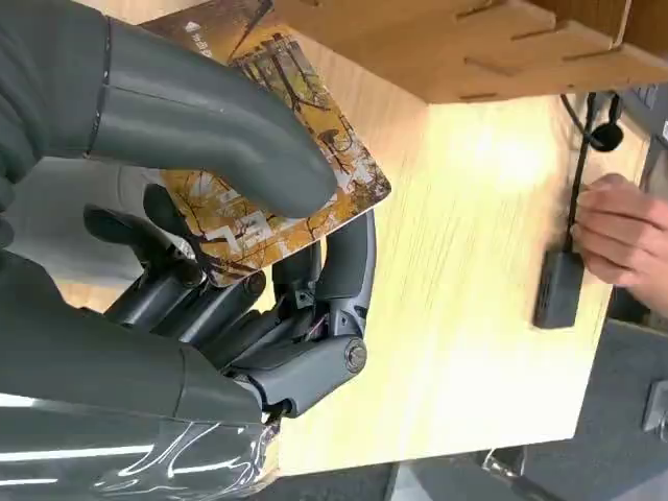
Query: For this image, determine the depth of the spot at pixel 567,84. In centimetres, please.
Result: 21 cm
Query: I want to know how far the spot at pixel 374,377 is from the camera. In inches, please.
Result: 12 in
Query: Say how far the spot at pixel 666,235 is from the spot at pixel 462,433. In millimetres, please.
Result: 227 mm
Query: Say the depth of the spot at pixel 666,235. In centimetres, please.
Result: 36 cm
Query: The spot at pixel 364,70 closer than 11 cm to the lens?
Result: No
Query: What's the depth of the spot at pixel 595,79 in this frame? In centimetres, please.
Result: 20 cm
